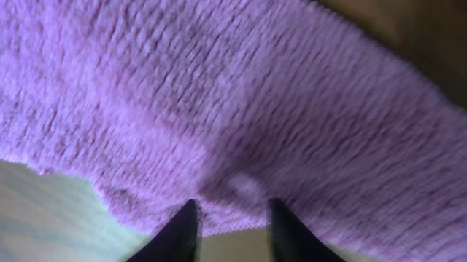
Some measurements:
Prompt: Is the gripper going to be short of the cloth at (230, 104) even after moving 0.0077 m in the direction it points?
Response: Yes.

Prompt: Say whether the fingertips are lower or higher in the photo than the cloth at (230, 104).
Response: Lower.

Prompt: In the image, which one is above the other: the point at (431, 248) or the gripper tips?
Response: The gripper tips.

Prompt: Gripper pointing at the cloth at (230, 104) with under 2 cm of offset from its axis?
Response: No.

